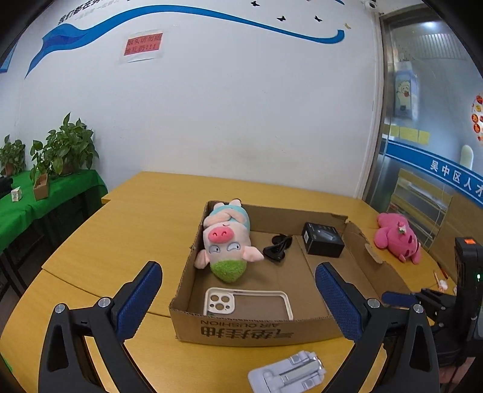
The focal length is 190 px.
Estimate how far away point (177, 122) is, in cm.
83.2
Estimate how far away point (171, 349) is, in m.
0.204
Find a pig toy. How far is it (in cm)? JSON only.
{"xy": [228, 248], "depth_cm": 33.0}
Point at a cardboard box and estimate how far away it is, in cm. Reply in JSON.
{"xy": [312, 324], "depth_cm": 20.8}
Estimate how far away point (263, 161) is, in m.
0.944
